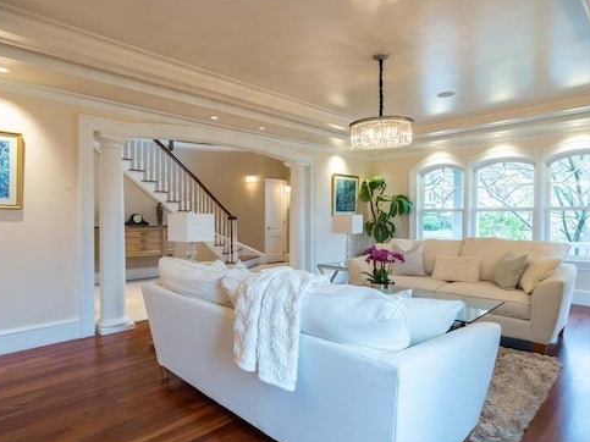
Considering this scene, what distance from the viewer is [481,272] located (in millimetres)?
4461

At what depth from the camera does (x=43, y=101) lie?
3590 millimetres

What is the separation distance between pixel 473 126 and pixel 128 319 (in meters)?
5.19

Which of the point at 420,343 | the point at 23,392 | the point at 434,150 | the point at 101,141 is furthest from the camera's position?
the point at 434,150

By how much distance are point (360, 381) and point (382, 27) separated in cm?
257

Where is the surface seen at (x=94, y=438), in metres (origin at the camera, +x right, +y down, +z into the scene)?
(-1.13, 1.23, 2.09)

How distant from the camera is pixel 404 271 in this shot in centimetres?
484

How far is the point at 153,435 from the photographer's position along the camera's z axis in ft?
7.01

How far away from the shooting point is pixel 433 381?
1520mm

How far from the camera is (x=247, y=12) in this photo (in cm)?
271

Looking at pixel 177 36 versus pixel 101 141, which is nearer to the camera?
pixel 177 36

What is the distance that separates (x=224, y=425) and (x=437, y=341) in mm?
1391

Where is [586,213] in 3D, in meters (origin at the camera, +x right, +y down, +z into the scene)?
(4.02, -0.10, 5.47)

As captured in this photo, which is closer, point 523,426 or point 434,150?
point 523,426

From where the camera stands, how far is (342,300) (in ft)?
5.46

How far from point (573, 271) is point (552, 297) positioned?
647mm

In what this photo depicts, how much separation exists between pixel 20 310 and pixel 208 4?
10.4 ft

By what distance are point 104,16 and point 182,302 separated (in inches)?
82.9

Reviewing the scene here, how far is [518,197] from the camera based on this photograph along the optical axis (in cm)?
605

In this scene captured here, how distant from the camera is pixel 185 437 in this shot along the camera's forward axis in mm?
2122

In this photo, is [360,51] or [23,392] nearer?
[23,392]

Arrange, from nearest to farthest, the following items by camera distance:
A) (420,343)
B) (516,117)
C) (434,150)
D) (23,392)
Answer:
(420,343)
(23,392)
(516,117)
(434,150)

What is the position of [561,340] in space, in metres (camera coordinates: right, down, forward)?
(2.64, 1.19, 3.90)
